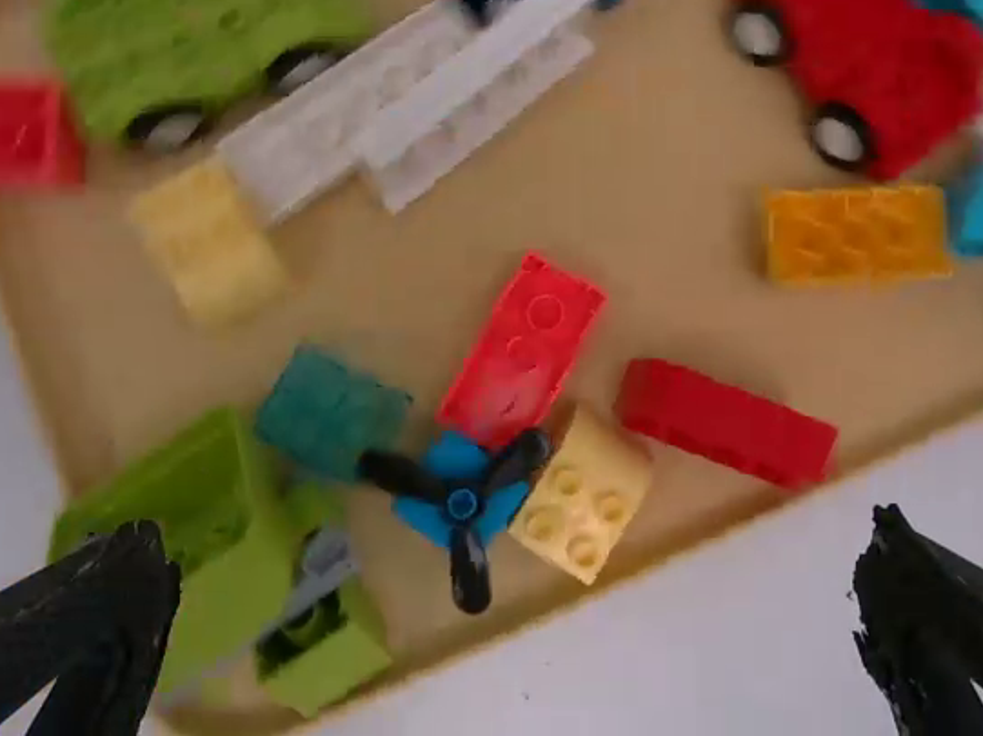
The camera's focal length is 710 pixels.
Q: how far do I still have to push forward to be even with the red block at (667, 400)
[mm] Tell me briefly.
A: The red block at (667, 400): 118mm.
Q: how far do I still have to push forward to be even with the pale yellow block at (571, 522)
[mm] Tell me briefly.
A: The pale yellow block at (571, 522): 101mm.
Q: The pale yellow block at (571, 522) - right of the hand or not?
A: Yep
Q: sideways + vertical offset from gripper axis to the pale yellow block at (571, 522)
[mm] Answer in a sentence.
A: The gripper should go 20mm right and 87mm down.
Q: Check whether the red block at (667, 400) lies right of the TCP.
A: Yep
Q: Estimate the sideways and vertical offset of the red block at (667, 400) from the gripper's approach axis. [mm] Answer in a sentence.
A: It's 50mm right and 53mm down in the gripper's frame.
